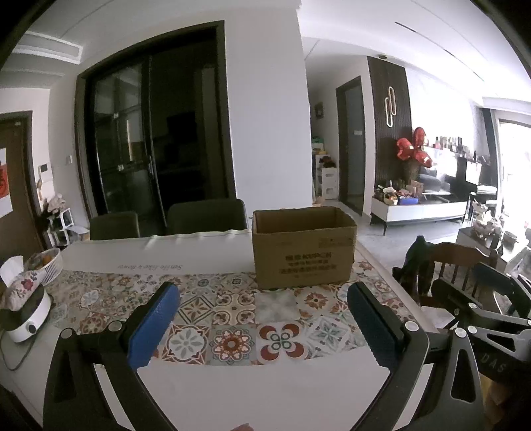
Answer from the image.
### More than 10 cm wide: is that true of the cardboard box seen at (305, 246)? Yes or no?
Yes.

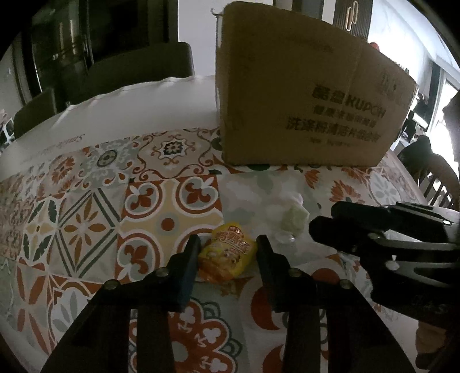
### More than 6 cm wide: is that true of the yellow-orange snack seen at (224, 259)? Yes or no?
No.

